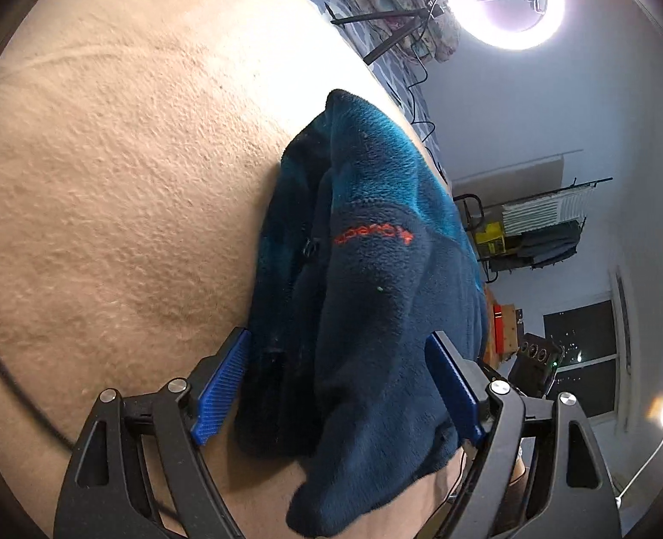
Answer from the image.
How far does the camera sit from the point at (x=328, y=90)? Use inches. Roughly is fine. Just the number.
9
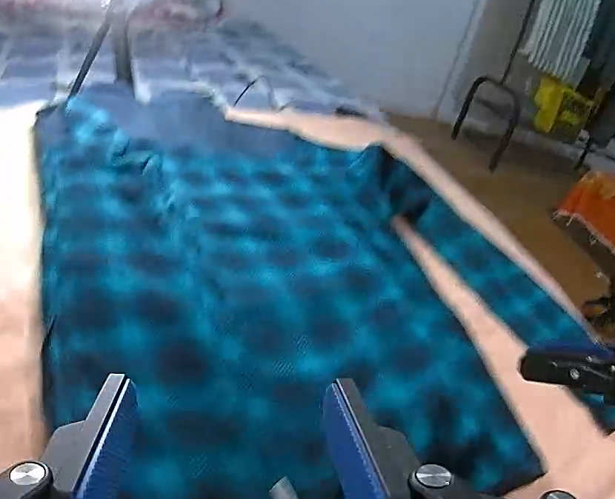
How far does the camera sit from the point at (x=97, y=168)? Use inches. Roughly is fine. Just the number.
17
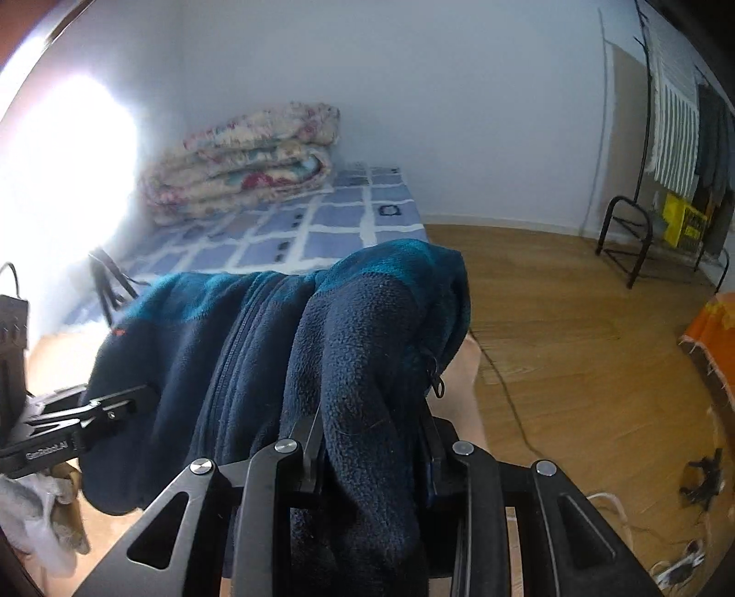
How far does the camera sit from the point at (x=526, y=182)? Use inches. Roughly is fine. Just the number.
48
